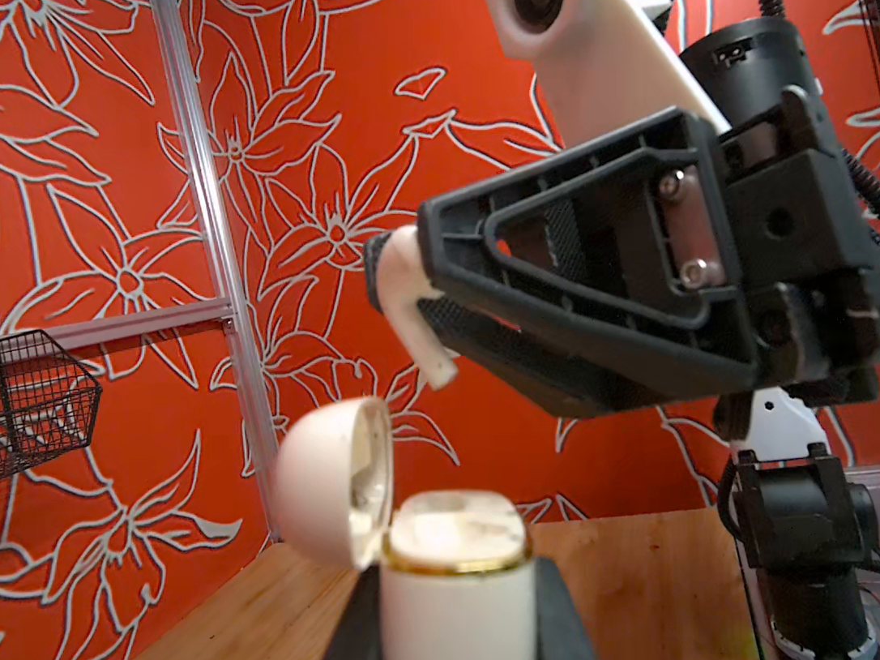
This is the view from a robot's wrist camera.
What is the true 3D distance from the lid @ (335, 477) to the white charging case @ (457, 653)?
A: 1.7cm
B: 2.7cm
B
I'm wondering whether the lid is less wide than 4cm.
A: Yes
B: No
A
How far away does the white charging case sit from the point where this was shot?
A: 14.7cm
B: 32.2cm
C: 6.7cm
D: 70.4cm
C
From the camera, how far is the lid?
A: 4.7cm
B: 1.6cm
C: 2.7cm
D: 8.0cm
D
